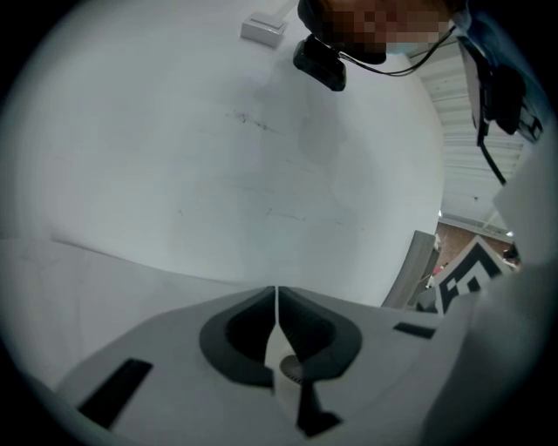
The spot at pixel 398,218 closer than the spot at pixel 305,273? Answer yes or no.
no
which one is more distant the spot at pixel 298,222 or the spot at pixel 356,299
spot at pixel 356,299
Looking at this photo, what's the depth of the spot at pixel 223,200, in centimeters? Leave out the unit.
21.2
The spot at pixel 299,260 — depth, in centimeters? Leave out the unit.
29.4
